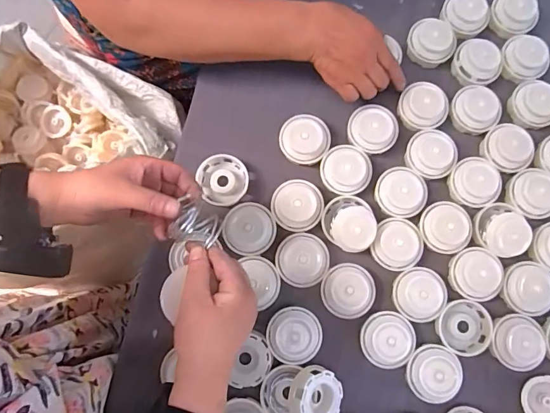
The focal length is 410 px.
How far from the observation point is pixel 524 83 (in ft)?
1.698

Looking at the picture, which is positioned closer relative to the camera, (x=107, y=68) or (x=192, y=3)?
(x=192, y=3)

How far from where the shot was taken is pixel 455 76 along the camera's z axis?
529mm

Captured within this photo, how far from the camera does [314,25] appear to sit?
0.450m

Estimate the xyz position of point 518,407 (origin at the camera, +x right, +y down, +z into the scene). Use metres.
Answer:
(0.273, 0.226, 0.450)

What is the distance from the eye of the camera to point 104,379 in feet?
1.497

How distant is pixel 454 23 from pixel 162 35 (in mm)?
371

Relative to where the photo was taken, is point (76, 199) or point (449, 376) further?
point (449, 376)

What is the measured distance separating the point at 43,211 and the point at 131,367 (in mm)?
218

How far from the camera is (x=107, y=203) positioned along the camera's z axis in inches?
13.88

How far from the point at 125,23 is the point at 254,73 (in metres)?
0.160

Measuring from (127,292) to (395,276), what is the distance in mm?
470

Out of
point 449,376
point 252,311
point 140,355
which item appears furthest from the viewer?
point 140,355

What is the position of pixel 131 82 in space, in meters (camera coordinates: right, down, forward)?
(-0.221, -0.191, 0.650)

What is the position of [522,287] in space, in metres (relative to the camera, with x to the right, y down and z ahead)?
(0.285, 0.093, 0.460)

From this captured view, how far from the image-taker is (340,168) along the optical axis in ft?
1.577

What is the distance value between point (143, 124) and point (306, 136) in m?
0.249

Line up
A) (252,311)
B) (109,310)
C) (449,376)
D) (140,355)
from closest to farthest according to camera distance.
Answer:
(252,311) < (449,376) < (140,355) < (109,310)

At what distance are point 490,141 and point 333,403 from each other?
0.361 meters

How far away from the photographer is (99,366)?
466 millimetres

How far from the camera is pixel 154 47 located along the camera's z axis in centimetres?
47.0

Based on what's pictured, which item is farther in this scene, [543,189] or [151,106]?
[151,106]

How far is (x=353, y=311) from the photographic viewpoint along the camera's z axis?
0.463 metres
